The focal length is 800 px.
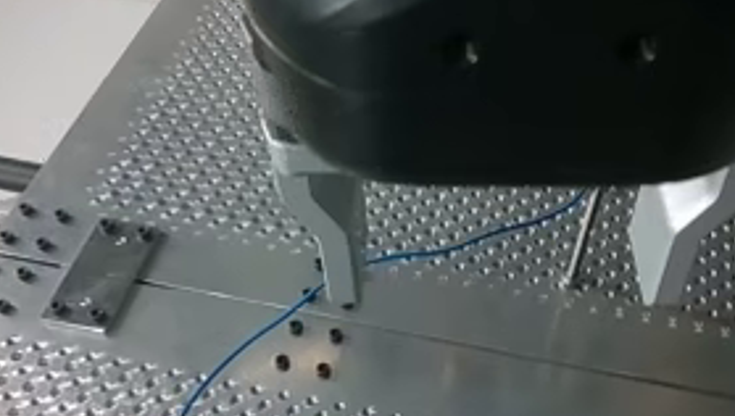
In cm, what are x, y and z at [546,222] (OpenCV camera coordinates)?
(15.0, 1.2, 66.1)

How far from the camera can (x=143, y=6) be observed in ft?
6.644

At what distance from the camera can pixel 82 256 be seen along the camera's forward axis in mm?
642

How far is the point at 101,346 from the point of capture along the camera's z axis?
1.939 ft

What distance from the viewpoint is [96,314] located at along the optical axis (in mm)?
603

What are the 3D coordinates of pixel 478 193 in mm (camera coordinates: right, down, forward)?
(95, -13, 684)

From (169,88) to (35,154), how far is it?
104.1 cm

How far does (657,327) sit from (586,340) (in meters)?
0.058

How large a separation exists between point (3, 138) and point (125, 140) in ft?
3.735

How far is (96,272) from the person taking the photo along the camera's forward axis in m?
0.631

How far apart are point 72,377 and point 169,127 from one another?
0.254m

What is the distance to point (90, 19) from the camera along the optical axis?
198.0 centimetres

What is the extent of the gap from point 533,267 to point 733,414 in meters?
0.183

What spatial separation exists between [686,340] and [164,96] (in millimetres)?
508

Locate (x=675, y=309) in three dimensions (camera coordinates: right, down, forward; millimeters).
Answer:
(238, 78, 599)

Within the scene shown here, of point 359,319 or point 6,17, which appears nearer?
point 359,319

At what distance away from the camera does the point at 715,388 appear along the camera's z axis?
0.553 m

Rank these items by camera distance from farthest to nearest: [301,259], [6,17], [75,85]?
1. [6,17]
2. [75,85]
3. [301,259]

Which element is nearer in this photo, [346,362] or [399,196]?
[346,362]

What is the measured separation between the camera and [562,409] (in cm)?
54.7

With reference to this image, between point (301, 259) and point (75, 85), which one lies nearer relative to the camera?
point (301, 259)

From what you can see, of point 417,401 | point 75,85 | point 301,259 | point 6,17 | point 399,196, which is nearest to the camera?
point 417,401

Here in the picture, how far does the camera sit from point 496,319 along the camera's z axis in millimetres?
597
